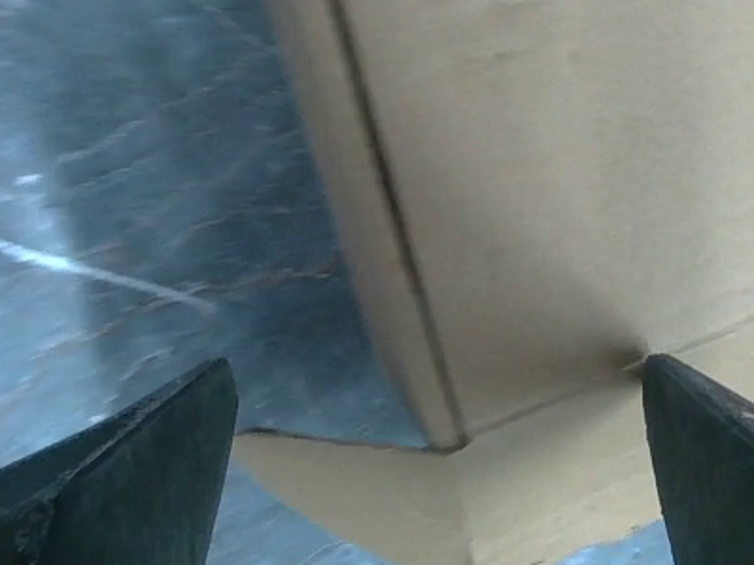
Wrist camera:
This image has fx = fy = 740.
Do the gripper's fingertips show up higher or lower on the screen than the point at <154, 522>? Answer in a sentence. In the 2D image, the gripper's fingertips appear higher than the point at <154, 522>.
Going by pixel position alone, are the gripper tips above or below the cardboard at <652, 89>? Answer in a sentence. In the picture, the gripper tips are below the cardboard at <652, 89>.
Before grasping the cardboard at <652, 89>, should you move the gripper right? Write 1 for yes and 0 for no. 1
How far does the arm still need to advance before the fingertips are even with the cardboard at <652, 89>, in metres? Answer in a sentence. In the gripper's forward direction, the gap from the tips to the cardboard at <652, 89> measures 0.032 m.
